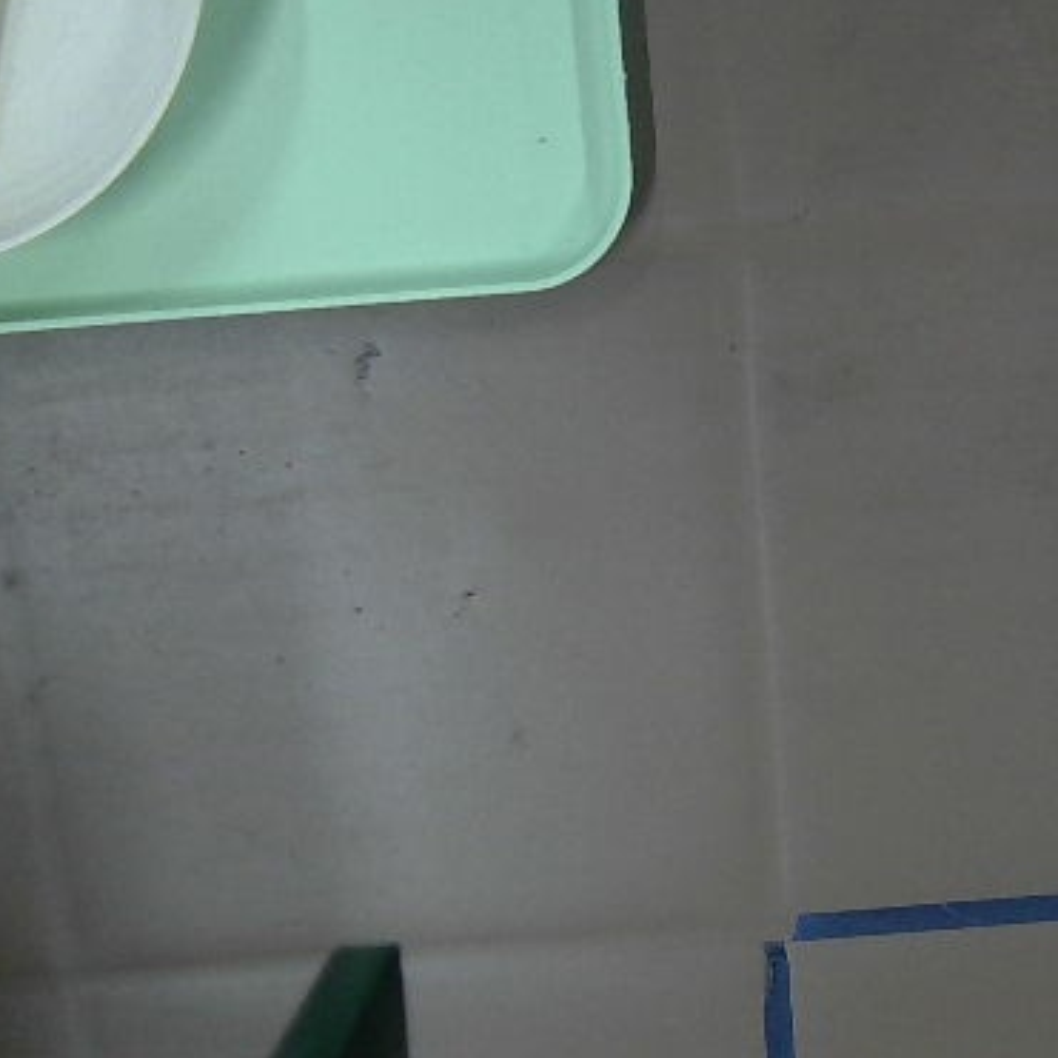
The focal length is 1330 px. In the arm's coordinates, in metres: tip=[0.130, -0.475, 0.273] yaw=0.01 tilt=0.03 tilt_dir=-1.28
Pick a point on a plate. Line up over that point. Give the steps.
Plate: at (72, 67)
Going straight down, the gripper lands at: (734, 554)
Gap right in the image ~ -0.198 m
Gap up in the image ~ 0.157 m
Image right, in the arm's axes = (cos(yaw), sin(yaw)) = (cos(0.01), sin(0.01)) = (1.000, 0.010)
Image up, in the arm's axes = (-sin(yaw), cos(yaw)) = (-0.010, 1.000)
Move = gap right * image right + gap up * image up = -0.198 * (1.000, 0.010) + 0.157 * (-0.010, 1.000) = (-0.200, 0.155) m
Goal = tip + move = (0.130, -0.475) + (-0.200, 0.155) = (-0.070, -0.320) m
Distance to move = sqrt((-0.200)**2 + 0.155**2) = 0.253 m
Lined up before moving (within 0.02 m)? 0.253 >= 0.02, so no
